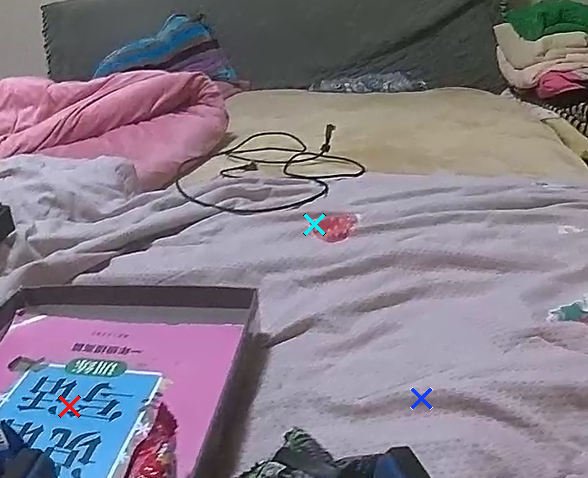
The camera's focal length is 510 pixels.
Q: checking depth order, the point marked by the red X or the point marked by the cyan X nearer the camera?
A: point marked by the red X
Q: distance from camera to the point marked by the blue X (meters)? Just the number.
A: 0.279
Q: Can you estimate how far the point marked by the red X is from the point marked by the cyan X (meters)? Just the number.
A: 0.341
